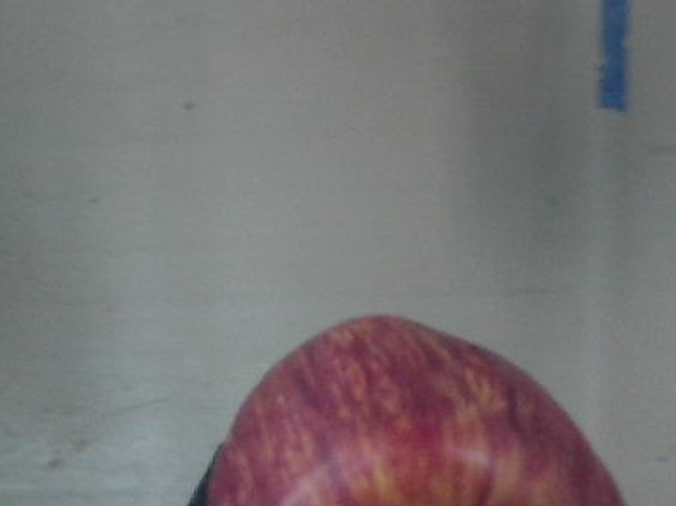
1. whats closer to the camera pixel (x=374, y=479) or pixel (x=373, y=45)
pixel (x=374, y=479)
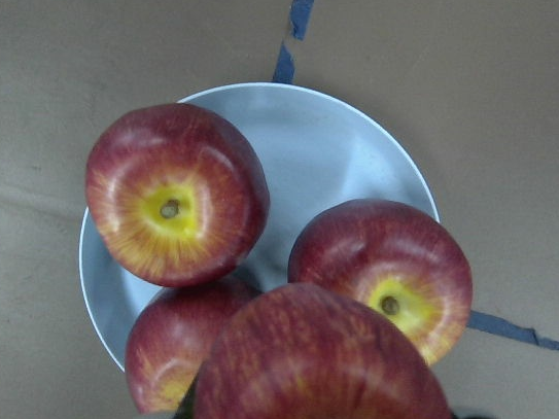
2. whats closer to the camera pixel (x=305, y=383) or pixel (x=238, y=92)
pixel (x=305, y=383)
